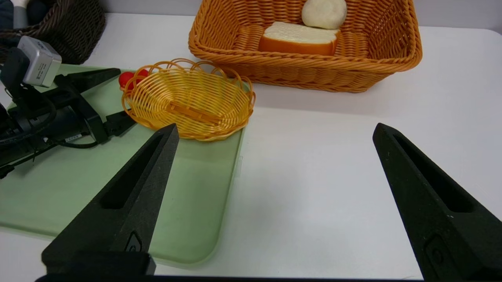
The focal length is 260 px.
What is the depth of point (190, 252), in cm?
29.2
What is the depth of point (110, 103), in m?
0.41
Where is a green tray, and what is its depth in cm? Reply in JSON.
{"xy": [51, 186], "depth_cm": 34.4}
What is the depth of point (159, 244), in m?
0.30
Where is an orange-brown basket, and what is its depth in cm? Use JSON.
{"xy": [379, 48], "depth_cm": 38.5}
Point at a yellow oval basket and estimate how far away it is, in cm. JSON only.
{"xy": [190, 97], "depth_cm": 37.7}
